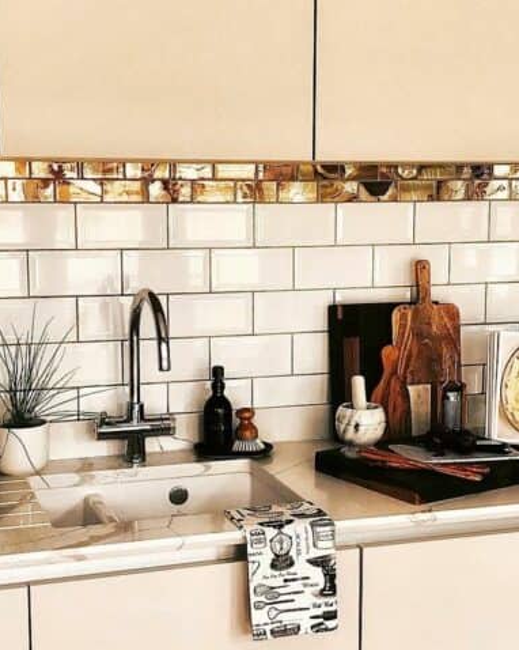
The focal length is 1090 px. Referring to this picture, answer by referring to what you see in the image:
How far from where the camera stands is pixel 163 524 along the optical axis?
6.67 feet

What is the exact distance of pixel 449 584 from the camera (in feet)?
6.97

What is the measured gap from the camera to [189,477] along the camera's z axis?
96.9 inches

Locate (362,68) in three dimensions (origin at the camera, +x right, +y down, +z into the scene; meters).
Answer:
(0.22, -0.54, 2.30)

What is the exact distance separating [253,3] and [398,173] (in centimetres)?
65

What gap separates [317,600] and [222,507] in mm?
534

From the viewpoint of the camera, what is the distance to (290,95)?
2.26m

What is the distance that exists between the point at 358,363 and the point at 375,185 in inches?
17.3

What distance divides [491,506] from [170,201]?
3.27ft

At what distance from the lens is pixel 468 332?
2787 millimetres

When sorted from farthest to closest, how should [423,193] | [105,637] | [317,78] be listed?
[423,193] → [317,78] → [105,637]

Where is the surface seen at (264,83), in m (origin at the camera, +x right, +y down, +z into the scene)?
(0.01, -0.49, 2.24)

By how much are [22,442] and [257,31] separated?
3.28 feet

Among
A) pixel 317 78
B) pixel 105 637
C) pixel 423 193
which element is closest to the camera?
pixel 105 637

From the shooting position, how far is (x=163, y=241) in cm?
252

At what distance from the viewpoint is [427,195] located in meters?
2.72

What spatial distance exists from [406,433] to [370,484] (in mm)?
420

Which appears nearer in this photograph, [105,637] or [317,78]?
[105,637]

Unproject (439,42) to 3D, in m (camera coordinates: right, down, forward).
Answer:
(0.39, -0.61, 2.35)

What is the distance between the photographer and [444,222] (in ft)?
9.01

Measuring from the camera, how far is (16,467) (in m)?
2.36

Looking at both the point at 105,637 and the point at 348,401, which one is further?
the point at 348,401
